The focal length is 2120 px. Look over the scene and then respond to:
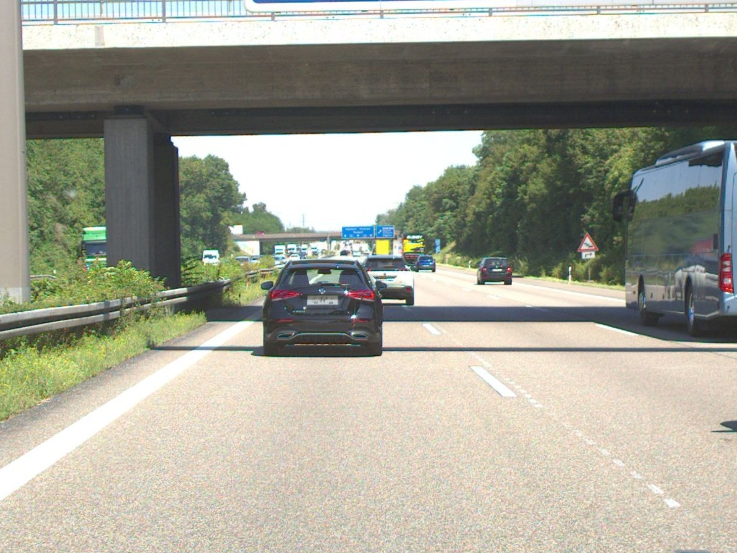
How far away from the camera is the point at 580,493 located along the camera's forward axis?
13.5 meters

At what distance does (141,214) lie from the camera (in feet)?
159

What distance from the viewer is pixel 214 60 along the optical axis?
48143mm

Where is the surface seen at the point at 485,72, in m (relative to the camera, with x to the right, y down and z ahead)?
(2.66, -4.63, 48.41)

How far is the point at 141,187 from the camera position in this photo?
48563 mm

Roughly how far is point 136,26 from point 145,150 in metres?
3.74

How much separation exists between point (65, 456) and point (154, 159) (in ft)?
109

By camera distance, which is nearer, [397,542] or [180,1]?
[397,542]

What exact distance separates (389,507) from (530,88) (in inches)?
1433

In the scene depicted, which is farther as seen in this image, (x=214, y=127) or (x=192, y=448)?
(x=214, y=127)

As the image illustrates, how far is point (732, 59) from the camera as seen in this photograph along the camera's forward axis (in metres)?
48.5

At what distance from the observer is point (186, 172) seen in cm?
5652

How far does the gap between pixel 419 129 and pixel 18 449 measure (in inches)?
1651

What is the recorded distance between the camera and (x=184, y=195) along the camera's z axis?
185ft

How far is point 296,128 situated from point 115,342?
28.5 metres

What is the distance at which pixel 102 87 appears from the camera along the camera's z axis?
48.4m

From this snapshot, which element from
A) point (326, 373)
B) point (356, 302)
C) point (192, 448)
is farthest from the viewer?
point (356, 302)

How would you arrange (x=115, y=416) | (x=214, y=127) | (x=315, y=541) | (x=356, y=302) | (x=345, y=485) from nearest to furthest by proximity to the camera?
1. (x=315, y=541)
2. (x=345, y=485)
3. (x=115, y=416)
4. (x=356, y=302)
5. (x=214, y=127)

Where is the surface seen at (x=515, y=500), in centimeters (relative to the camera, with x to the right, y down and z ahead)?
(92, 138, 1315)

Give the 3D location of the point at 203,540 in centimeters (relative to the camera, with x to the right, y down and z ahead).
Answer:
(-88, 140, 1126)

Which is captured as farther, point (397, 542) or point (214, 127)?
point (214, 127)

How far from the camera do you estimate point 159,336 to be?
1282 inches

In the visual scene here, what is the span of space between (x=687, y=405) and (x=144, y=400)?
546 cm
